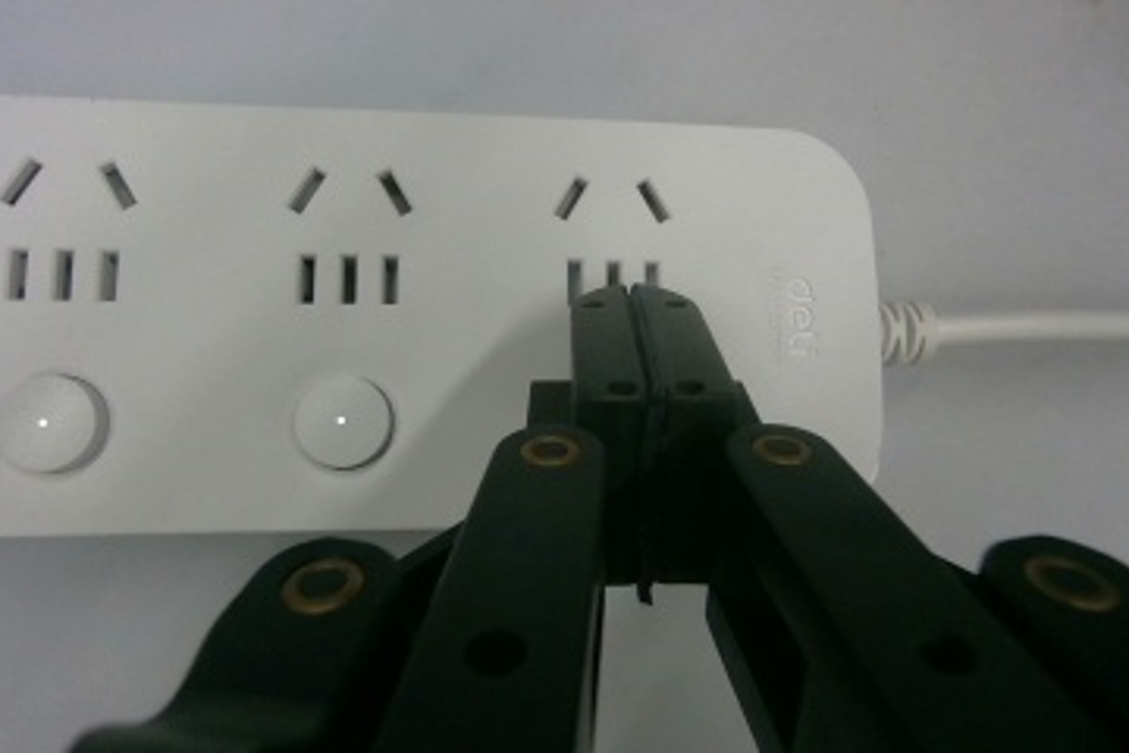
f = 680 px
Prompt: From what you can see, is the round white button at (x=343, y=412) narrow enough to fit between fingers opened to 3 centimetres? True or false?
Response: True.

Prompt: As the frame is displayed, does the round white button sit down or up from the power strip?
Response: down

